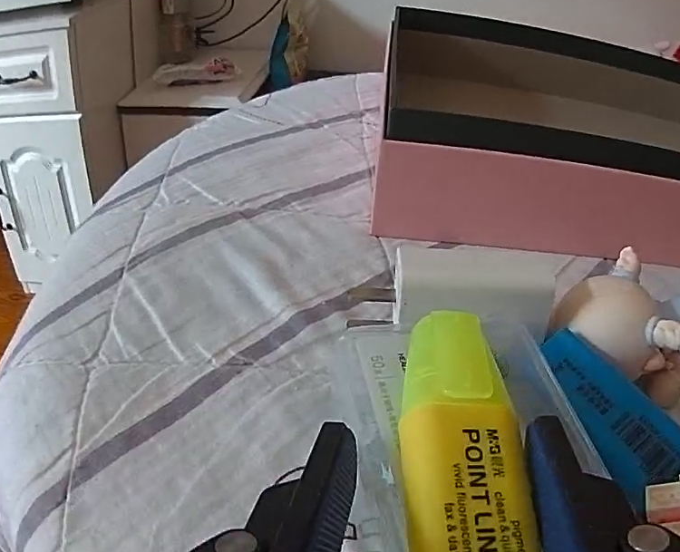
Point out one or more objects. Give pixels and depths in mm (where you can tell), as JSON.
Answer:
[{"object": "yellow highlighter", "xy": [476, 541], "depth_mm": 92}, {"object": "clear plastic case", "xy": [372, 387]}, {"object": "blue box", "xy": [616, 414], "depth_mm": 143}, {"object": "pink box", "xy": [612, 206], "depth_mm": 229}]

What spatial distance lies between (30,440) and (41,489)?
0.02 m

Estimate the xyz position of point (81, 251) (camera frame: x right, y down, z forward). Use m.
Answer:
(-0.114, -0.011, 0.227)

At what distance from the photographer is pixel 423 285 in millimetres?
168

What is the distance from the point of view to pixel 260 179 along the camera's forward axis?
0.910ft

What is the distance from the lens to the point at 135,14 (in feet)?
3.65

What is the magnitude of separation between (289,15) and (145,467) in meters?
1.23

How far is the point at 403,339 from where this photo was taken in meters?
0.15

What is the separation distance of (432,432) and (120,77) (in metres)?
1.22

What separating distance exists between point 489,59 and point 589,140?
23.1 centimetres

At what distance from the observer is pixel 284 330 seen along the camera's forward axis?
193 millimetres

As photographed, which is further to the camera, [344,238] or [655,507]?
[344,238]

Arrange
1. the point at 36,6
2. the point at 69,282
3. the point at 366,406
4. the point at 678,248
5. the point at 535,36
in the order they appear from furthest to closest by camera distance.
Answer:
the point at 36,6
the point at 535,36
the point at 678,248
the point at 69,282
the point at 366,406

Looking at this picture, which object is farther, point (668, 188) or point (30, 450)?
point (668, 188)

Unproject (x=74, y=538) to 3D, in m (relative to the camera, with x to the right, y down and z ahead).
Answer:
(-0.075, 0.069, 0.127)

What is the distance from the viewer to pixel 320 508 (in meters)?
0.09

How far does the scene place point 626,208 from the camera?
0.23 meters

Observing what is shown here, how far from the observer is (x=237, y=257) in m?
0.22
